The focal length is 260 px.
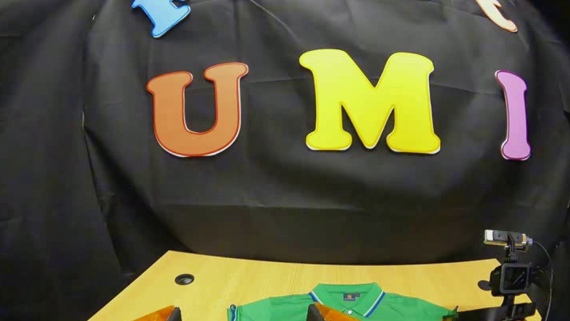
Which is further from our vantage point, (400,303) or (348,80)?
(348,80)

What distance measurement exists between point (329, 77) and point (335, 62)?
5.6 centimetres

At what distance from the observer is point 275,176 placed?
661 millimetres

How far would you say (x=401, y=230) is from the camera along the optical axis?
0.630 m

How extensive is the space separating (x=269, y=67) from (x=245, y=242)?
572mm

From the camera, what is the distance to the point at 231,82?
686mm

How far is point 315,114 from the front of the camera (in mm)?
654

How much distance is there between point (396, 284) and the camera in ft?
1.783

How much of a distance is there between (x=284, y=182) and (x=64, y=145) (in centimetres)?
70.9

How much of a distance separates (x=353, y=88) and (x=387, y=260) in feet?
1.781

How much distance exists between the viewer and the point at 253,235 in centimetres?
67.7

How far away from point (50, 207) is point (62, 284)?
316 mm

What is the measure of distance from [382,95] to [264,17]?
43.2 cm

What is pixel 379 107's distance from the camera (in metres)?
0.620

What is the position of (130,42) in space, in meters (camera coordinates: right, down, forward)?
(-0.509, -0.517, 0.704)

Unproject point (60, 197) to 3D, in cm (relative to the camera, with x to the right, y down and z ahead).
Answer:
(-69.7, 9.1, 56.1)

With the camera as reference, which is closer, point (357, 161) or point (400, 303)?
point (400, 303)

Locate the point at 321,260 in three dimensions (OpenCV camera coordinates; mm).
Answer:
(111, 313, 666)

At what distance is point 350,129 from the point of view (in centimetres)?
63.5

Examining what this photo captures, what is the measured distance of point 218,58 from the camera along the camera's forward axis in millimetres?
695
